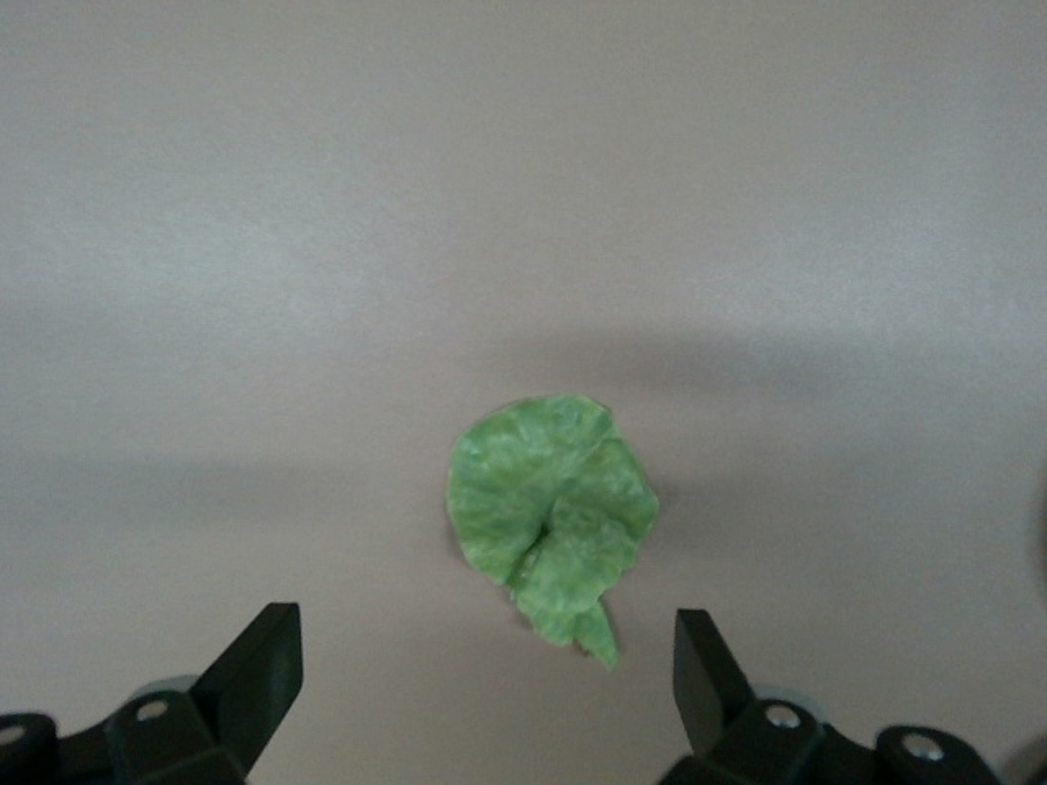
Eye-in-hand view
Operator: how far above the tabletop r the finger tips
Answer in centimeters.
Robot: 17.6 cm
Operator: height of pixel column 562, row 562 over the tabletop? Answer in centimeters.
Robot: 1.7 cm
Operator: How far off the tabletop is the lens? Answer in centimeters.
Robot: 33.1 cm
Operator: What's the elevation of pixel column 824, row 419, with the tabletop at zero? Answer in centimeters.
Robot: 0.0 cm
